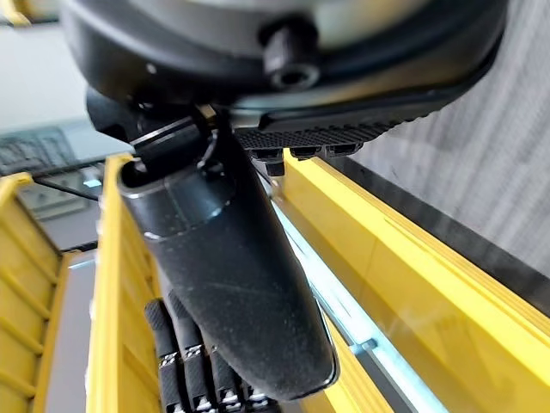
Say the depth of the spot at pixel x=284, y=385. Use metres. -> approximately 0.086 metres
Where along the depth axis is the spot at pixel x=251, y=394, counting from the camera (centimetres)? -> approximately 19.9 centimetres
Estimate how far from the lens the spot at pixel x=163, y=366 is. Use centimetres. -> approximately 19.9 centimetres
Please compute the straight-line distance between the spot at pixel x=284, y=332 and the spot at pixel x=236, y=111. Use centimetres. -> approximately 6.3 centimetres
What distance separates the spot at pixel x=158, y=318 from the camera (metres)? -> approximately 0.204 metres
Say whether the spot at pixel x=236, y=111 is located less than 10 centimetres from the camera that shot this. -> yep
